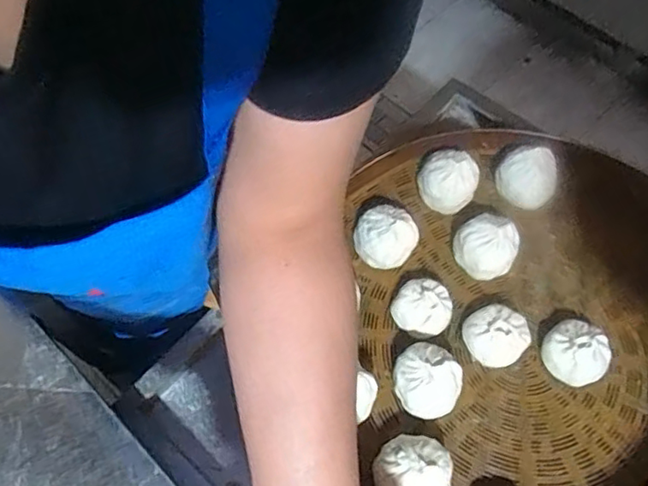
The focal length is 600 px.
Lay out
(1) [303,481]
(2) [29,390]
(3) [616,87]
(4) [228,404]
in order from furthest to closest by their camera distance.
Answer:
(3) [616,87] > (4) [228,404] > (2) [29,390] > (1) [303,481]

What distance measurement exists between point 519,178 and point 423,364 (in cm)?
24.4

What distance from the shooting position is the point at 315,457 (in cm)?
32.4

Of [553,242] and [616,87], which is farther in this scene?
[616,87]

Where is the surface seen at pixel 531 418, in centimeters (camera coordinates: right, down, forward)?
(19.6, 16.6, 57.0)

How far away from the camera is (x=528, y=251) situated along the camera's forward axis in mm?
652

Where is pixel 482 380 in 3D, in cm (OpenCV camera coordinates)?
(15.4, 13.4, 58.6)

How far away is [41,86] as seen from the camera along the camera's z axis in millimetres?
199

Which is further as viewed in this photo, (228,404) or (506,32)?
(506,32)

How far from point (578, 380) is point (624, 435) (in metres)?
0.065

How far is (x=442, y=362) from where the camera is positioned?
528 mm

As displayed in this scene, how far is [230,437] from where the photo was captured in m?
0.613

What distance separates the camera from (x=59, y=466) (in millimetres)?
525

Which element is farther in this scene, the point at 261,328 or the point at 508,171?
the point at 508,171

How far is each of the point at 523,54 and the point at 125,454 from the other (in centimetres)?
162.6

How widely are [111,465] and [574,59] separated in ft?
5.409

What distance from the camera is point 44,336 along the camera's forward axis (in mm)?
576

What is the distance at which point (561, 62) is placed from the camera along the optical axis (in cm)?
171.7

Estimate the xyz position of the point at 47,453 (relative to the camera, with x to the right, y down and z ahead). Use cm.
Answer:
(-24.8, 18.8, 52.9)

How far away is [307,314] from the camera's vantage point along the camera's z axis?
0.340 meters

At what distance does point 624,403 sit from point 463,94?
437 millimetres

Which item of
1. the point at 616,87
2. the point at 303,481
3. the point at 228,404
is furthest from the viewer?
the point at 616,87

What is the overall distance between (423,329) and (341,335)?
255 millimetres
